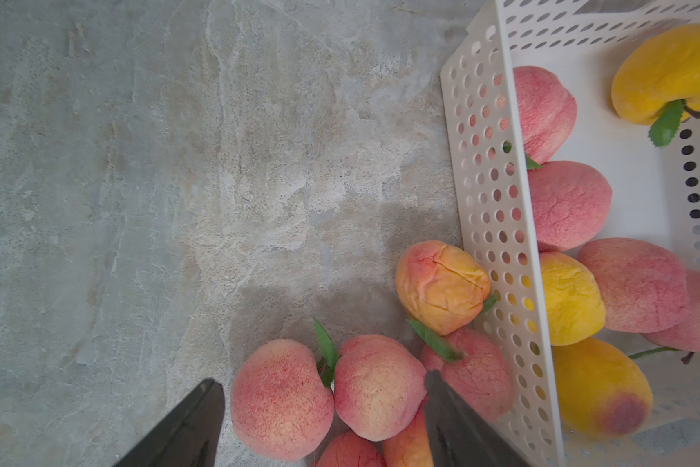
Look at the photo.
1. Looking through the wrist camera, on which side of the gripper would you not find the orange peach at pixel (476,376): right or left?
Left.
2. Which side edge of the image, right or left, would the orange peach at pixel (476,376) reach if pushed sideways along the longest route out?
Left.
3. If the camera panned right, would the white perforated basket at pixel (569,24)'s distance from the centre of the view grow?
No.
